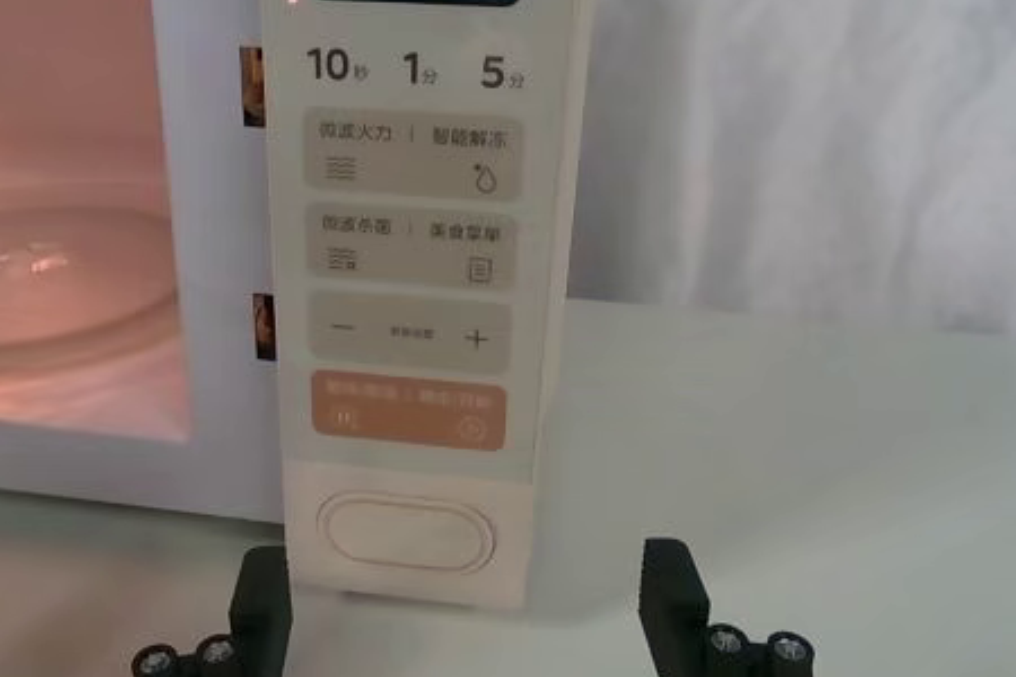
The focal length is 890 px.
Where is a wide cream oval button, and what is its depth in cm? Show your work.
Location: (382, 529)
Endpoints: (318, 521), (493, 543)
Size in pixels = √((493 - 318)² + (543 - 521)²) = 176 px
Actual size ≈ 5.7 cm
Depth = focal length · actual size / size in pixels = 890 · 5.7 / 176 = 28.8 cm
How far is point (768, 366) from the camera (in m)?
0.478
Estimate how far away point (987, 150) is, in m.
0.557
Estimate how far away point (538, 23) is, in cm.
21.8
